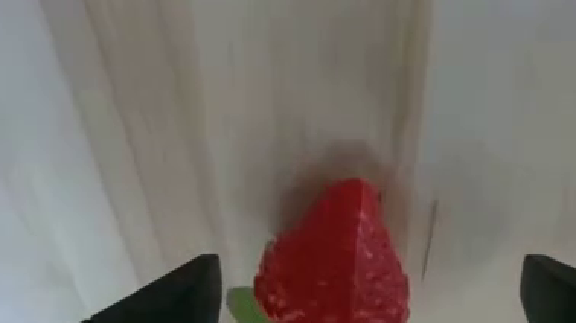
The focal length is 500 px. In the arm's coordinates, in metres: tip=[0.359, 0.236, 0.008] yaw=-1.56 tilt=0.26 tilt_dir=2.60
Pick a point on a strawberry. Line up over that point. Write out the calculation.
Strawberry: pixel (332, 275)
Where the gripper would land: (389, 275)
Offset right in the image: about -0.011 m
Offset up in the image: about 0.011 m
Image right, in the arm's axes = (cos(yaw), sin(yaw)) = (cos(-1.56), sin(-1.56)) = (0.011, -1.000)
Image up, in the arm's axes = (-sin(yaw), cos(yaw)) = (1.000, 0.011)
Move = offset right * image right + offset up * image up = -0.011 * (0.011, -1.000) + 0.011 * (1.000, 0.011) = (0.011, 0.011) m
Goal = tip + move = (0.359, 0.236) + (0.011, 0.011) = (0.370, 0.247) m
Distance to move = sqrt(0.011^2 + 0.011^2) = 0.016 m
Lined up to begin with (within 0.02 m)? 0.016 < 0.02, so yes
